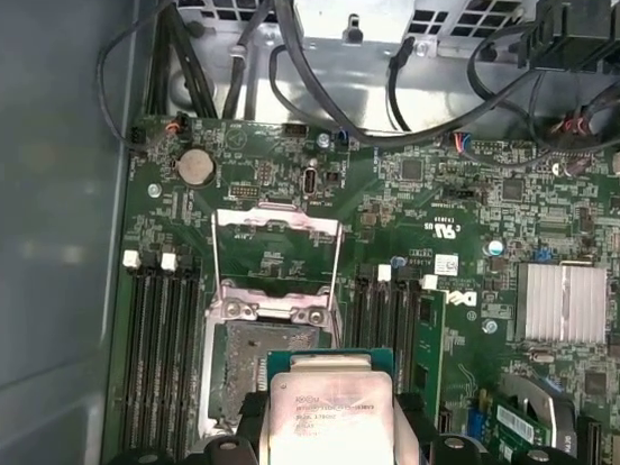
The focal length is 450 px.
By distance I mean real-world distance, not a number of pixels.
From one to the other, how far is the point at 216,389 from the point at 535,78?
0.251m

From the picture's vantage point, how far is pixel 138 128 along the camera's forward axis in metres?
0.250

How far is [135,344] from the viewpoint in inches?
9.62

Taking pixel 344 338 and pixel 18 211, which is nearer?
pixel 18 211

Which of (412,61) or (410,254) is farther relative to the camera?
(412,61)

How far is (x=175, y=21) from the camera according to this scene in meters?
0.264

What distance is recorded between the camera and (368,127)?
0.889 feet

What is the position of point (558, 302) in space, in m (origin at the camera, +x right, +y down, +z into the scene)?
(0.134, 0.038, 0.238)

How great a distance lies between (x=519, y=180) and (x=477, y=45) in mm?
90

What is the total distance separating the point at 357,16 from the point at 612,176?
7.15 inches

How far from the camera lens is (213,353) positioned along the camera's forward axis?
245mm

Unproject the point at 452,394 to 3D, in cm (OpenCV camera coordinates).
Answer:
(7.9, 9.0, 24.6)

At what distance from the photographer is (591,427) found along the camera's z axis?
0.242 meters

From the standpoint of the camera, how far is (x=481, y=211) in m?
0.254

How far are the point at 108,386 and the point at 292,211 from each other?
143 mm

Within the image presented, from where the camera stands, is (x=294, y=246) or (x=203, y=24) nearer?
(x=294, y=246)

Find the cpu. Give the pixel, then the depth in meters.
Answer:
(330, 431), 0.151 meters

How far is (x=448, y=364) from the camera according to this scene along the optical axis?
0.247 metres
